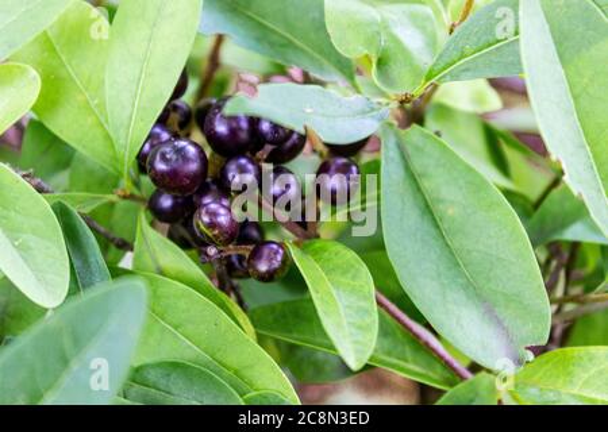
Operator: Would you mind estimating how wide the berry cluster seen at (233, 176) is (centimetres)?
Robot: 3 cm
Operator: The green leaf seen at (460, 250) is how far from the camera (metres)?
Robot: 0.17 m
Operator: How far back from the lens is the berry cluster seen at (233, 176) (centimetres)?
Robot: 18 cm
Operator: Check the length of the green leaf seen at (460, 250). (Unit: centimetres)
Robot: 3 cm
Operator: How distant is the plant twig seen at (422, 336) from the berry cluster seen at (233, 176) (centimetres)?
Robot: 4 cm
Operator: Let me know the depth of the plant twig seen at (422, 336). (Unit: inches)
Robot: 8 in
